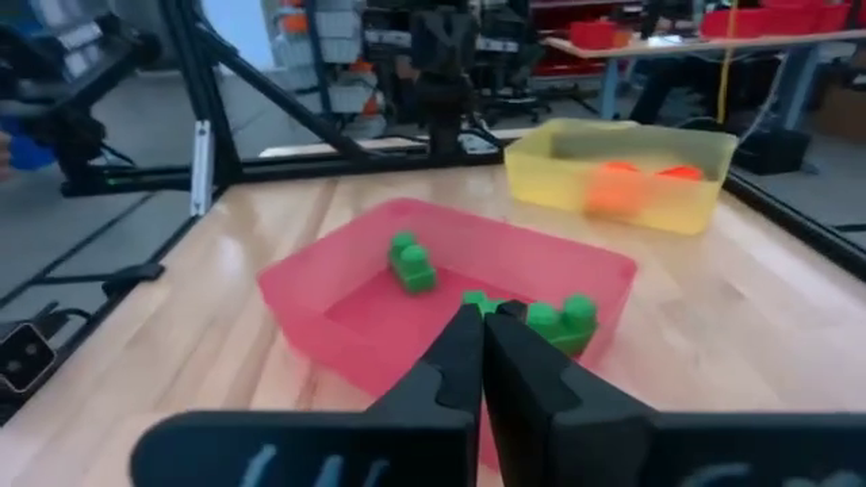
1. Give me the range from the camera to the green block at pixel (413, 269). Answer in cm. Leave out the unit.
41.8
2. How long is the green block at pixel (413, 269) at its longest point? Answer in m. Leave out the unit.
0.064
